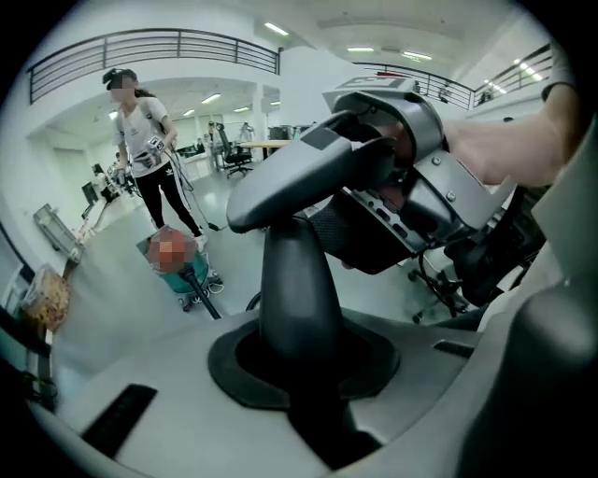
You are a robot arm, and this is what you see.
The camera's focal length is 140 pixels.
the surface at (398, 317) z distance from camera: 77.8 cm.
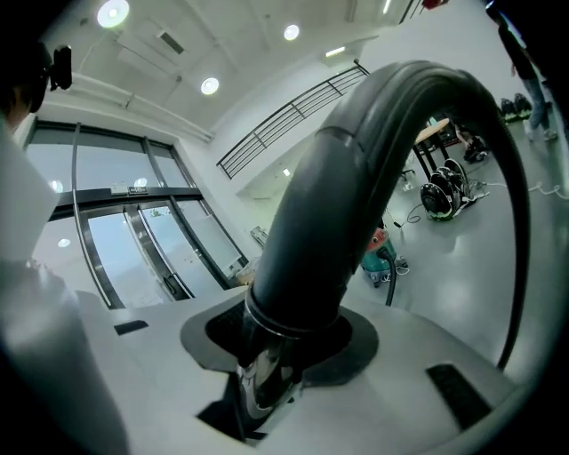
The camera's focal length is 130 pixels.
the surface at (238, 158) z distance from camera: 411.4 cm.
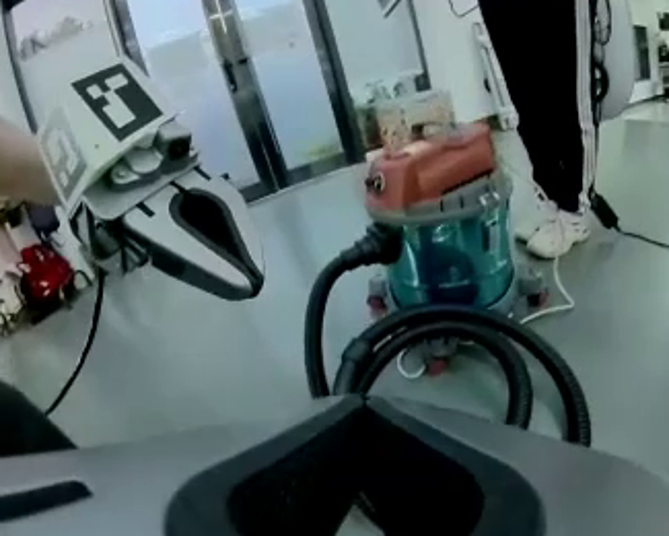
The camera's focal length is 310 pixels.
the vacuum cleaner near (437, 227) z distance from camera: 55.4 cm.
